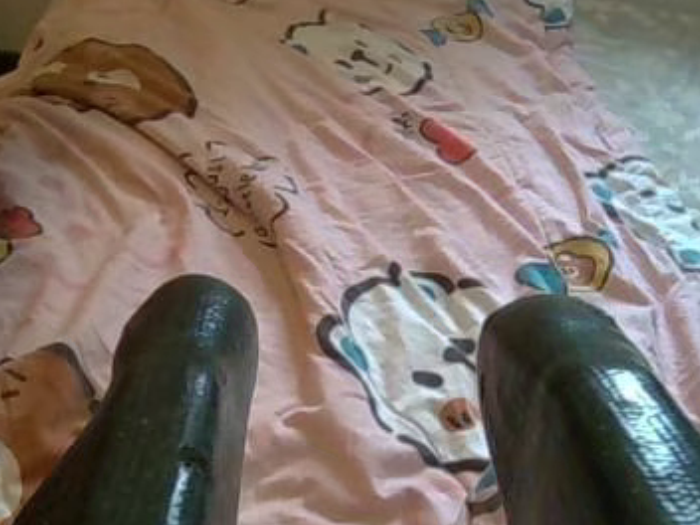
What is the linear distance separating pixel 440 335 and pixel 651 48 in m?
0.828

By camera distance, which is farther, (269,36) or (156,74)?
(269,36)

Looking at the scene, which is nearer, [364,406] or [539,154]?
[364,406]

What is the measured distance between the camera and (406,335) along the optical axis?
58.9 cm

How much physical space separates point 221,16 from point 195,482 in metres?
0.944

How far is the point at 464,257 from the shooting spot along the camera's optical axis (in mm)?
682

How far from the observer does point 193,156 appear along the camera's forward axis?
693 mm

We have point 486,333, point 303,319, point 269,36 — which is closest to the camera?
point 486,333

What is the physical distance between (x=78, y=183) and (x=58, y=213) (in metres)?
0.048

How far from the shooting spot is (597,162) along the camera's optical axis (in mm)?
885

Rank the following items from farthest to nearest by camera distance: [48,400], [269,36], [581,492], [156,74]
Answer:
[269,36] → [156,74] → [48,400] → [581,492]

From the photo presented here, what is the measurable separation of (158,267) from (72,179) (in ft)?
0.423

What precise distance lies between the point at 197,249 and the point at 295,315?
0.316 ft

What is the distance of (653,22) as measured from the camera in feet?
4.286

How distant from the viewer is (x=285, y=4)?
101.3 centimetres

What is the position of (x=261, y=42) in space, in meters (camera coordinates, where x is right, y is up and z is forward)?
(-0.103, 0.250, 0.919)

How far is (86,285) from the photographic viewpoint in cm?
54.5

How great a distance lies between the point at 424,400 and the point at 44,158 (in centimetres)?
37.5

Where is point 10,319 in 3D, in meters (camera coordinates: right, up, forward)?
(-0.219, -0.037, 0.505)

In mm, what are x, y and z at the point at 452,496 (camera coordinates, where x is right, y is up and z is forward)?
(61, -142, 484)

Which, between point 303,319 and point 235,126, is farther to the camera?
point 235,126

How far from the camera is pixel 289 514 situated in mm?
457

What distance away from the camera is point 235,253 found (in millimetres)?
613
